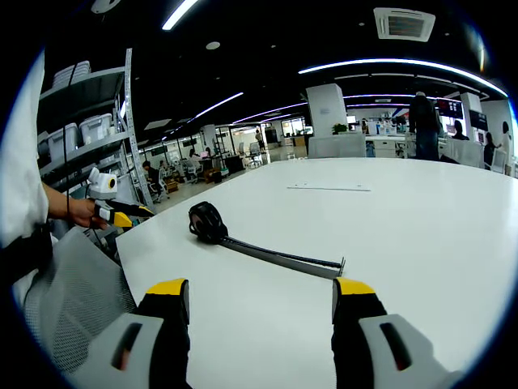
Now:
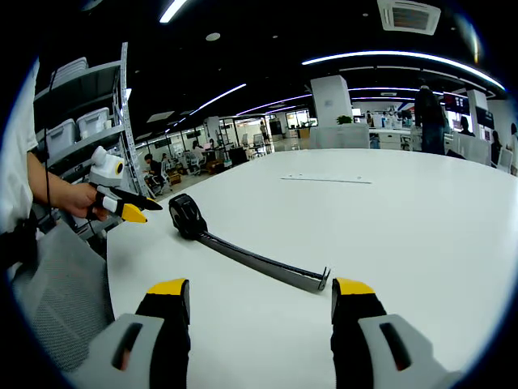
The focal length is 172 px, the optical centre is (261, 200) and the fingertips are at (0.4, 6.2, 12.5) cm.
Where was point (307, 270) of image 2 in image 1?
[326, 260]
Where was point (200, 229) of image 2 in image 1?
[221, 234]
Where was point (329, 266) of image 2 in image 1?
[345, 256]
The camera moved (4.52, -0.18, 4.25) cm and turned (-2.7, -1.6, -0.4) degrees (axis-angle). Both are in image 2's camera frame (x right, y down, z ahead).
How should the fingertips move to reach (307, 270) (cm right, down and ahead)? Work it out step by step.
In image 1: (326, 260)
Lens distortion: too large to triangulate
Estimated depth ≈ 19.6 cm
Right of the camera ≈ 5.7 cm
Down from the camera ≈ 8.7 cm
Offset = (right, down, depth) - fingertips = (5.7, 8.7, 19.6) - (0.4, 6.2, 12.5) = (5.3, 2.5, 7.1) cm
If I closed now, would that point be between the fingertips? no
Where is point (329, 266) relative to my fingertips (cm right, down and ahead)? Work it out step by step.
In image 1: (345, 256)
Lens distortion: too large to triangulate
Estimated depth ≈ 19.2 cm
Right of the camera ≈ 8.4 cm
Down from the camera ≈ 8.3 cm
Offset = (right, down, depth) - fingertips = (8.4, 8.3, 19.2) - (0.4, 6.2, 12.5) = (8.0, 2.1, 6.7) cm
If I closed now, would that point be between the fingertips? no
